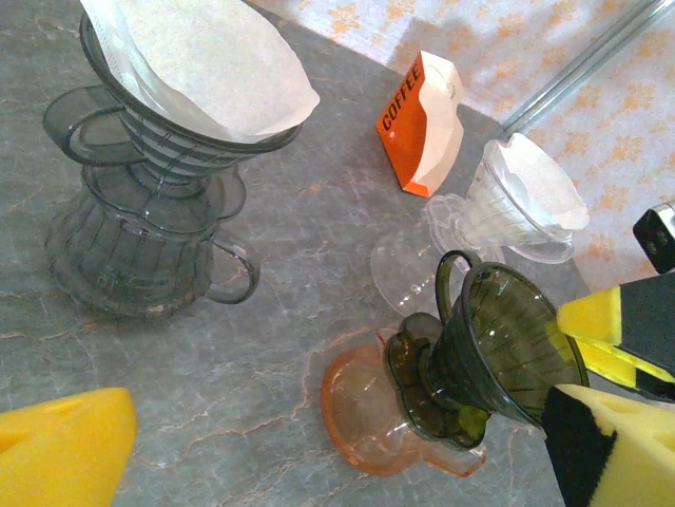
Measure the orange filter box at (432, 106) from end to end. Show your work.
Physical span ~ 15.9 cm
Edge pixels: (397, 177), (453, 65)
Apparent span = sqrt((453 - 397)**2 + (177 - 65)**2) = 125 px
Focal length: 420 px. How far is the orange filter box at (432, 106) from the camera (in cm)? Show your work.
Depth = focal length * physical span / apparent span = 420 * 15.9 / 125 = 53.4 cm
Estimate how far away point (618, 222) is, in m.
0.762
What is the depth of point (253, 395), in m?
0.309
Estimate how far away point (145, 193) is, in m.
0.230
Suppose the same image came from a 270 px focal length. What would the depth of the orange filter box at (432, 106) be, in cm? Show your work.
Depth = focal length * physical span / apparent span = 270 * 15.9 / 125 = 34.3 cm
